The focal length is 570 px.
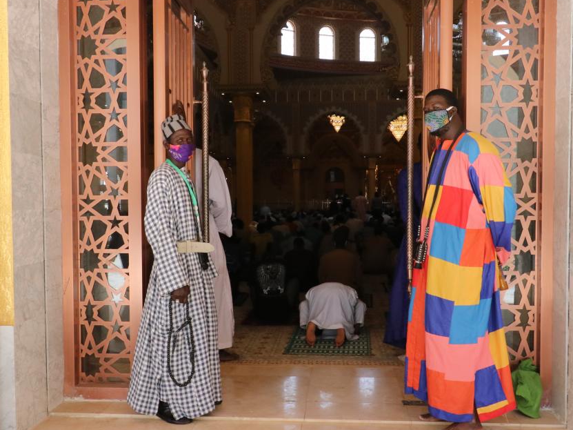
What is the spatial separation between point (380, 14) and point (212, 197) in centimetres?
676

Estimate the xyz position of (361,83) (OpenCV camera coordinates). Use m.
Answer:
(2.23, -3.92, 16.83)

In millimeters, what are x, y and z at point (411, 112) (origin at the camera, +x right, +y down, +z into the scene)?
(658, -541, 2978)

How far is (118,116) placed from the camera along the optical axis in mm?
3190

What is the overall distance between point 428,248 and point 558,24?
1346 millimetres

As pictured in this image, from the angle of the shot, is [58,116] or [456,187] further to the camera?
[58,116]

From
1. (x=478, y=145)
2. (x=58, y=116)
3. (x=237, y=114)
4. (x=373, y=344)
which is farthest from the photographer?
(x=237, y=114)

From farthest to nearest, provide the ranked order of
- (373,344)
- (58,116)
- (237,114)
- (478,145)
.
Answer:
(237,114) > (373,344) > (58,116) > (478,145)

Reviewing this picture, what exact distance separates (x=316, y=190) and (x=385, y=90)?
18.3ft

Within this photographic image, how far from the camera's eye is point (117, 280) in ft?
10.6

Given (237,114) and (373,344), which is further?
(237,114)

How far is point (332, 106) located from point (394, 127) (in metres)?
2.55

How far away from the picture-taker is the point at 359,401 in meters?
3.09

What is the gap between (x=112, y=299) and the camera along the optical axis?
3190mm

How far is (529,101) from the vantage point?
3.02m

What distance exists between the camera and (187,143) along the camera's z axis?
288 centimetres

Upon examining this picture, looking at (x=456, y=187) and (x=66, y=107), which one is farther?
(x=66, y=107)

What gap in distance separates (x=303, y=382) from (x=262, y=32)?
26.5 feet

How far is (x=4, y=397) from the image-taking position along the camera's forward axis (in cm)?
267

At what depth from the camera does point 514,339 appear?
10.1 ft

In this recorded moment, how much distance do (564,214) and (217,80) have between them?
31.2 ft

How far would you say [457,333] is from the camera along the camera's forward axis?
2529 millimetres

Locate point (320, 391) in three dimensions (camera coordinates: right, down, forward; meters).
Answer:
(0.20, 1.02, 3.25)
